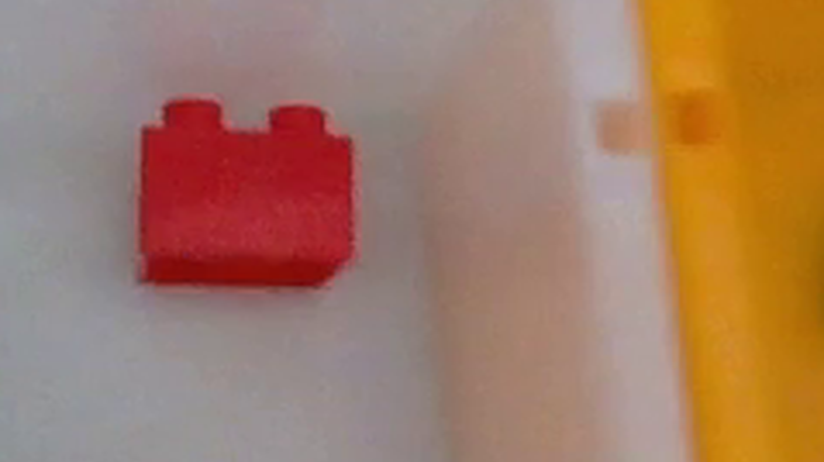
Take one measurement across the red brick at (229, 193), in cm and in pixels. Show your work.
True size ≈ 3.2 cm
Edges: (139, 193), (356, 193)
Size in pixels = 356 − 139 = 217 px
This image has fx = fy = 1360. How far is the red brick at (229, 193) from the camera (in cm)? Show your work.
Distance from the camera = focal length × true size / size in pixels = 1360 × 3.2 / 217 = 20.1 cm
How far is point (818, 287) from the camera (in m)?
0.258
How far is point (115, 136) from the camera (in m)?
0.215
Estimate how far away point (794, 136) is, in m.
0.259
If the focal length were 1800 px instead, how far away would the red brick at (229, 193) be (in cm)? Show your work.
Distance from the camera = focal length × true size / size in pixels = 1800 × 3.2 / 217 = 26.5 cm
